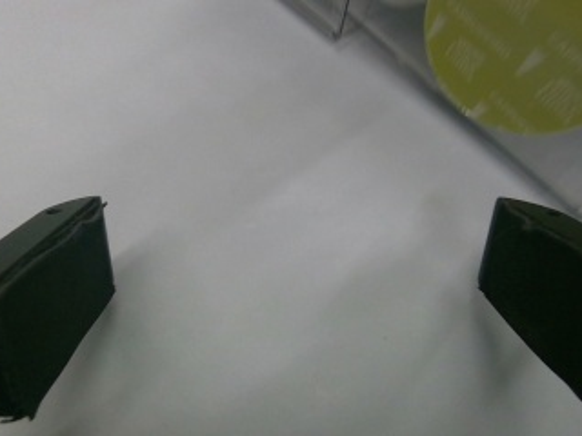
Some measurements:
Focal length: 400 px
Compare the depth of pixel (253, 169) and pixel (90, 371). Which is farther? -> pixel (253, 169)
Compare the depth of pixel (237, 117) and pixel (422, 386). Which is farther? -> pixel (237, 117)
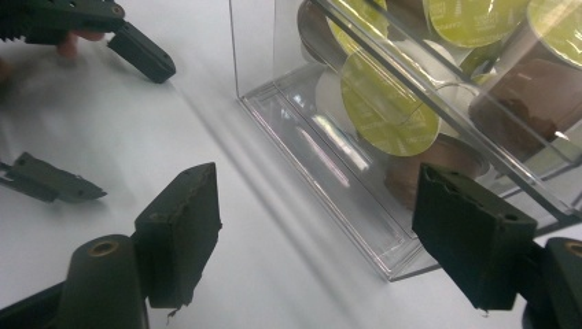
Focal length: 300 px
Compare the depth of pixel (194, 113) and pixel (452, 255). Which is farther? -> pixel (194, 113)
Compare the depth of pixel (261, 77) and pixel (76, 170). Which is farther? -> pixel (261, 77)
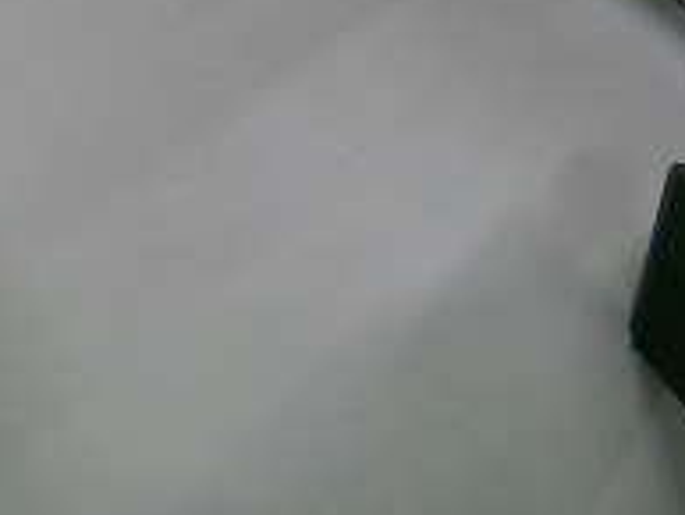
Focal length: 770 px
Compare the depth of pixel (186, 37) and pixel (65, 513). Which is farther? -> pixel (186, 37)
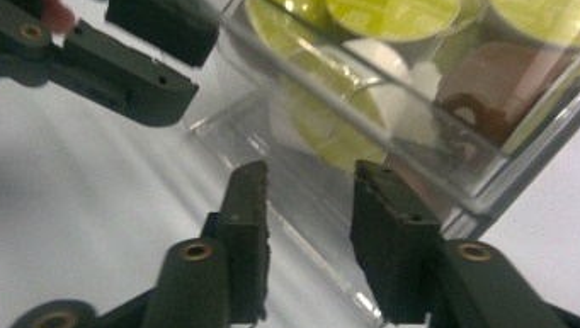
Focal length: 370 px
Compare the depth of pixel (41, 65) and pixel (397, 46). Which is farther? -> pixel (397, 46)
